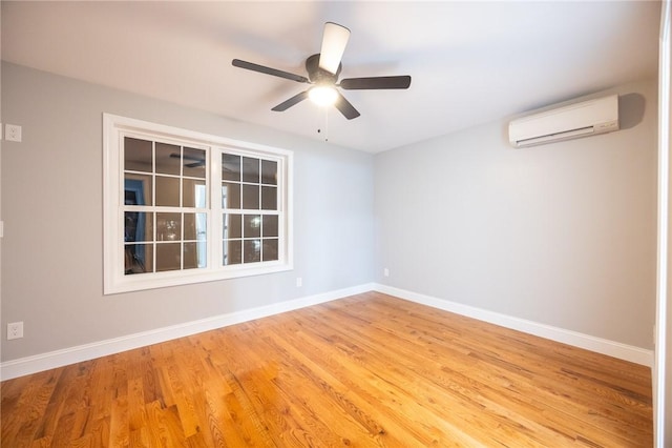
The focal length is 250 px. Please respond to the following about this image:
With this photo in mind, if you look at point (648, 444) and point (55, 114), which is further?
point (55, 114)

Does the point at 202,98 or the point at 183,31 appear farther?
the point at 202,98

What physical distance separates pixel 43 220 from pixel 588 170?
199 inches

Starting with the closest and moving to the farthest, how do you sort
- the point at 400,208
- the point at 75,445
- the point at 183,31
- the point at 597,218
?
the point at 75,445 < the point at 183,31 < the point at 597,218 < the point at 400,208

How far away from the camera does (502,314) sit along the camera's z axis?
10.3 feet

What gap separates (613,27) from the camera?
1.67 meters

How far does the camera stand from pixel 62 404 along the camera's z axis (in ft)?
5.81

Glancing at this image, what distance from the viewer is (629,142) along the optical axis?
2.32 metres

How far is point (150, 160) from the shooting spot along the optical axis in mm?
2762

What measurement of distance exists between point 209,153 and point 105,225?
4.24 ft

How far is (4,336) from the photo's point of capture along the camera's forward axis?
6.64ft

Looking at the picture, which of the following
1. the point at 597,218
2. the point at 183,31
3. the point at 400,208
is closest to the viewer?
the point at 183,31

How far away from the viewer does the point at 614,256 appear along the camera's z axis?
2.40 meters

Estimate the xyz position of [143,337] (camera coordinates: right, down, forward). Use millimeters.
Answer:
(-1962, 1150, 2588)

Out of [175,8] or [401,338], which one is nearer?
[175,8]

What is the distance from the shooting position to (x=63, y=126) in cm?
224

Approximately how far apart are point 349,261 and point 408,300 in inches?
45.8

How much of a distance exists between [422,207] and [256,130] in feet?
8.77

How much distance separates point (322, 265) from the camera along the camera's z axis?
4055mm

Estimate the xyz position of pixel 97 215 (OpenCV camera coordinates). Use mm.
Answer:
(-2238, -84, 2381)

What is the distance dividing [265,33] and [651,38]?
2683 millimetres

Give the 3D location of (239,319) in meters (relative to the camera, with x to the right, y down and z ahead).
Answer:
(-1.21, 1.20, 3.20)

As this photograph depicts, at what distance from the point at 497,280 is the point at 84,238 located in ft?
14.6
